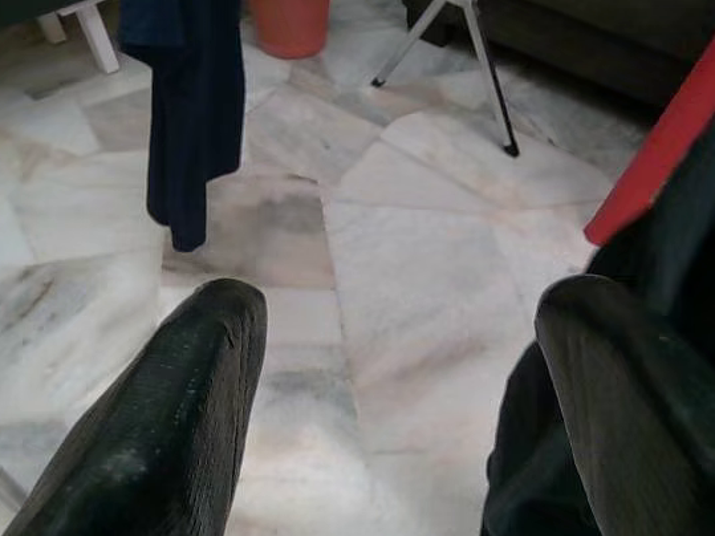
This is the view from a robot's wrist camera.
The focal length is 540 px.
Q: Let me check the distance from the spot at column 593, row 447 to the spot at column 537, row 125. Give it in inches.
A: Somewhere around 50.4 in.
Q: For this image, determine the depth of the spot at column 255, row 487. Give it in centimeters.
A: The depth is 73.4 cm.
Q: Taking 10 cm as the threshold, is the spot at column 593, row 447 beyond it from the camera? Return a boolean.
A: False
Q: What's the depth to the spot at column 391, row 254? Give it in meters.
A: 0.990 m, roughly.
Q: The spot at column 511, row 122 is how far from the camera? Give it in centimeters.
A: I'd say 124.6 cm.
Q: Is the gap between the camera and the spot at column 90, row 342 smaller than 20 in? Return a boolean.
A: False
